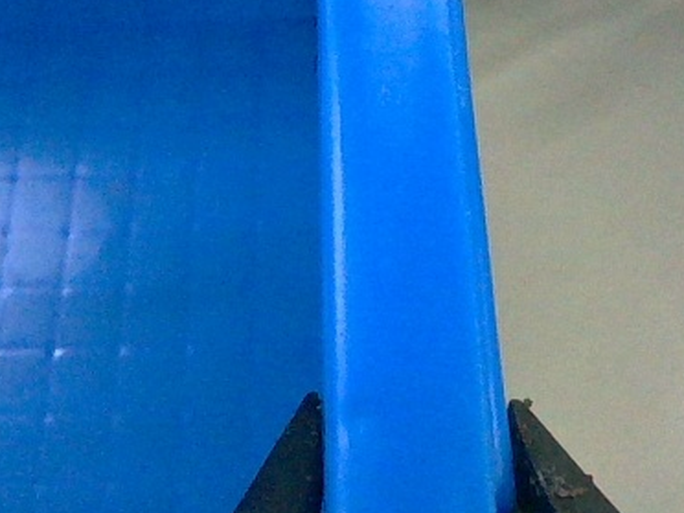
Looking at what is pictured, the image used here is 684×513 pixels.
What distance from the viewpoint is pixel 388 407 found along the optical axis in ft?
0.24

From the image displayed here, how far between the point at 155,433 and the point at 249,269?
0.06 metres

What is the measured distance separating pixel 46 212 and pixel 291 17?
11.2 cm

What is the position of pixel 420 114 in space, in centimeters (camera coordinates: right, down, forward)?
(0.9, -1.6, 8.2)

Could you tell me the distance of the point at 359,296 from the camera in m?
0.07

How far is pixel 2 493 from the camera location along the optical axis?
0.21 m

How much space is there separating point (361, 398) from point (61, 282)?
19.1cm

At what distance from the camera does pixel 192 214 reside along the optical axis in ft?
0.81

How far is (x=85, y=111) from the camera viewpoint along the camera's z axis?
261 millimetres

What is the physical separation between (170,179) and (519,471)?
0.640 feet

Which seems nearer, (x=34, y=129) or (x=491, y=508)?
(x=491, y=508)

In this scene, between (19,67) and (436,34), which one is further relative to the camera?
(19,67)

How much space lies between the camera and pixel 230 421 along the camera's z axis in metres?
0.22

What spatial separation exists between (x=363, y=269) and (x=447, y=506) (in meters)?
0.02

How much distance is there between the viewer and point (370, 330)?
0.07m

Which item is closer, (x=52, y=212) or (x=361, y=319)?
(x=361, y=319)

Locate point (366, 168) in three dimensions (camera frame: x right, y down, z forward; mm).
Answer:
(3, -10, 79)

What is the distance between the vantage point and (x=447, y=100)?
0.08 m

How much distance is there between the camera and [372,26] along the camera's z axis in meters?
0.09

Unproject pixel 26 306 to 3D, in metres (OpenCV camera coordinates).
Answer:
(-0.102, 0.016, 0.236)
